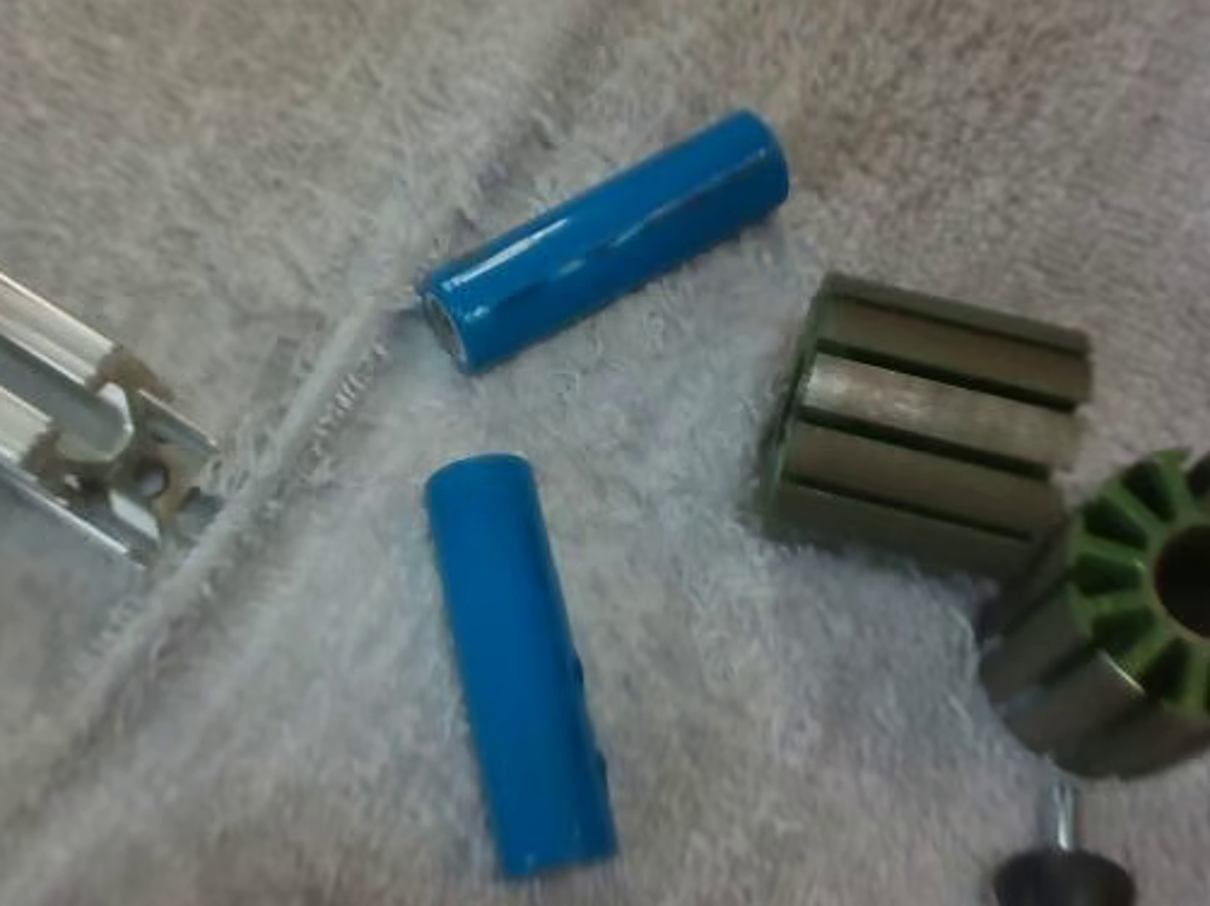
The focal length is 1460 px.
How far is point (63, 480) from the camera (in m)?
0.227
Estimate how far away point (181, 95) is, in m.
0.270
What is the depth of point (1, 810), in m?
0.227
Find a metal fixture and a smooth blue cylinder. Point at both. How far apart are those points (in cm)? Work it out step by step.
Metal fixture: pixel (924, 427), depth ~ 21.3 cm
Smooth blue cylinder: pixel (521, 673), depth ~ 22.2 cm
Offset in the image plane ~ 6.9 cm
Depth offset = 22.2 - 21.3 = 0.9 cm
Total distance = sqrt(offset in the image plane**2 + depth offset**2) = sqrt(6.9**2 + 0.9**2) = 7.0 cm
